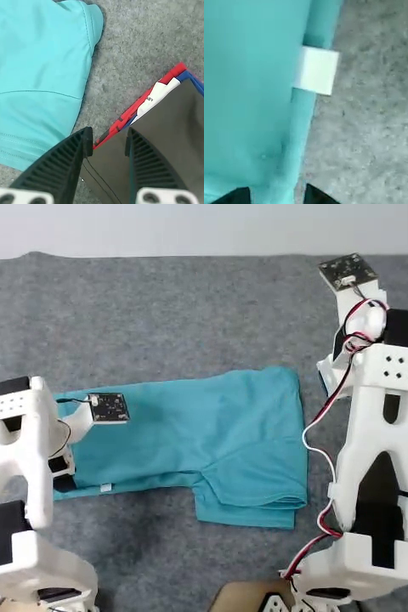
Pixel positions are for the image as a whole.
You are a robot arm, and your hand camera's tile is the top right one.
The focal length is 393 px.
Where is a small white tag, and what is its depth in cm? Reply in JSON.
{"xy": [317, 70], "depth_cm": 12.5}
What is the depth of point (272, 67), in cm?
12.5
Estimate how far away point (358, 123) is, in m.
0.140
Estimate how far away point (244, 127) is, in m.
0.128
